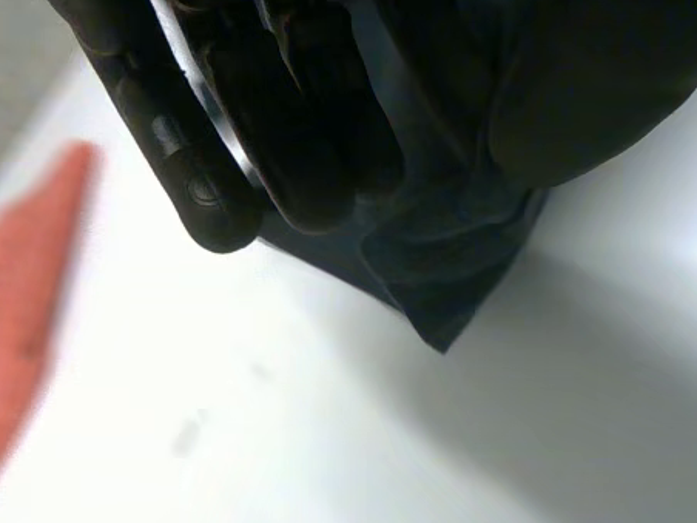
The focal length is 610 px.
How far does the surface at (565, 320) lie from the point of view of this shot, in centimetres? 23 cm
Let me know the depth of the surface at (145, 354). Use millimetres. 364 mm
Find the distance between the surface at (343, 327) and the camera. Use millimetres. 289 mm
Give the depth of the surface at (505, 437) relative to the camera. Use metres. 0.22 m
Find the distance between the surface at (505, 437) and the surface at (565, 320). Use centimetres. 5 cm
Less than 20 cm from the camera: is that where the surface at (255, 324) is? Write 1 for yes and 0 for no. 0
